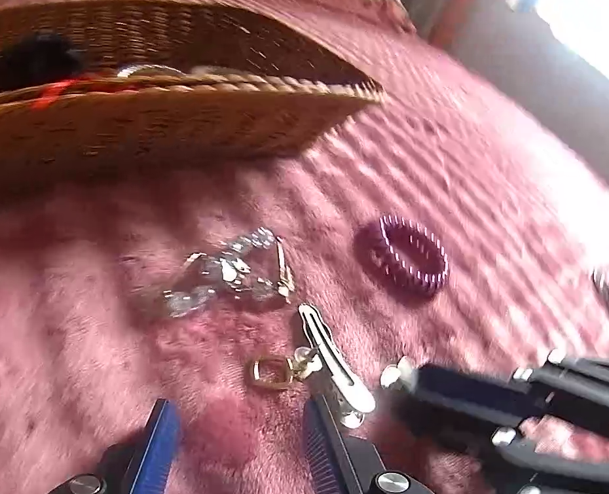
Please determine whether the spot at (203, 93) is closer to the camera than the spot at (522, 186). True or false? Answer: true
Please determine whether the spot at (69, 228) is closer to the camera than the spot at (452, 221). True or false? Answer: true
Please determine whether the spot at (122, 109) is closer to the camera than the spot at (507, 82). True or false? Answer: true
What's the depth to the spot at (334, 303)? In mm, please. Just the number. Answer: 184
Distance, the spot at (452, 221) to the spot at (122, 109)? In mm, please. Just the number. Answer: 237
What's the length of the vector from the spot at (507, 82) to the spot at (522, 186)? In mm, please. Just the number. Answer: 1691
